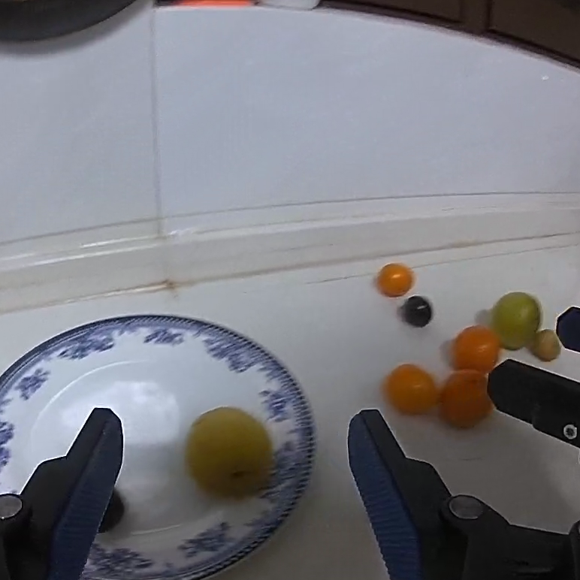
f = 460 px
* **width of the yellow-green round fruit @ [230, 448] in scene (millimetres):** 46
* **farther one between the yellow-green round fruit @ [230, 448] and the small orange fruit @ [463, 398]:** small orange fruit
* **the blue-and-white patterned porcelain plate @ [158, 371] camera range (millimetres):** 326
